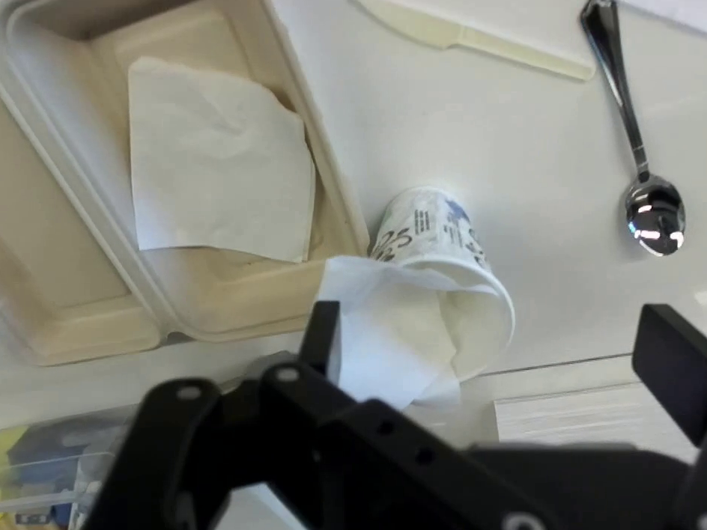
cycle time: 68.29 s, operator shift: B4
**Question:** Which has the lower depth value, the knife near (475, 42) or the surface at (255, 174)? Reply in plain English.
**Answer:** Should be the knife near (475, 42).

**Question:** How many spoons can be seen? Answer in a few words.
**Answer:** Just one spoon.

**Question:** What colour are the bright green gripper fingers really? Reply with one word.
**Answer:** Black

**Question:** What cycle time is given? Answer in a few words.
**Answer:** 68.29 s

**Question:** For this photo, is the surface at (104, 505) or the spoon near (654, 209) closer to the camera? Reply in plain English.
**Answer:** I'd say the surface at (104, 505).

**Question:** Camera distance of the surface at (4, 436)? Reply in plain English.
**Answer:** Looks like 547 millimeters.

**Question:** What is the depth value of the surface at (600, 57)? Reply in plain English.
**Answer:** Close to 309 millimeters.

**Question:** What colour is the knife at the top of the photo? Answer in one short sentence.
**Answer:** The knife is a pale cream colour.

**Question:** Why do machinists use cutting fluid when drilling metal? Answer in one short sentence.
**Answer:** It cools and lubricates the drill bit so it cuts better and lasts longer.

